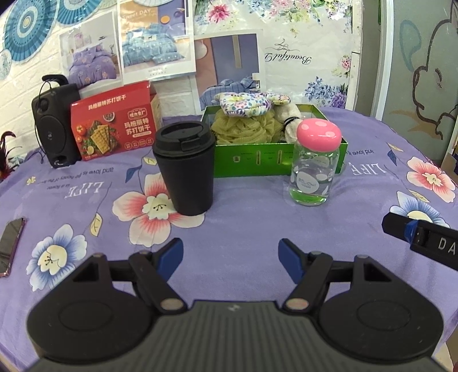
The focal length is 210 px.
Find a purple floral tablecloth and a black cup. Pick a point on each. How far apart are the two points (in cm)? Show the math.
Purple floral tablecloth: at (243, 229), depth ≈ 29.1 cm
Black cup: at (185, 169), depth ≈ 25.8 cm
Gap across the image ≈ 10.8 cm
Depth gap = 29.1 − 25.8 = 3.3 cm
Straight-line distance = √(gap across the image² + depth gap²) = √(10.8² + 3.3²) = 11.3 cm
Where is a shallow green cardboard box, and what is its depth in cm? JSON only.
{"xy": [275, 160], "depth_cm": 36.7}
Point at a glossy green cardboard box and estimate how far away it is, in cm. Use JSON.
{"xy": [258, 160], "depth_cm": 36.8}
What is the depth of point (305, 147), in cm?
27.8
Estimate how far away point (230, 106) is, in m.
0.331
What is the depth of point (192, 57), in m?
0.463
